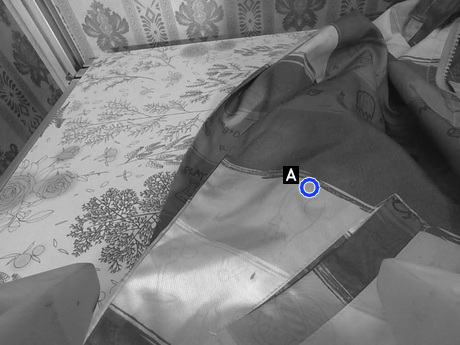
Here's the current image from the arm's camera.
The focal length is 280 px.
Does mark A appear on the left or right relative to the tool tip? right
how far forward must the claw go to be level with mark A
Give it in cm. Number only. 8.2
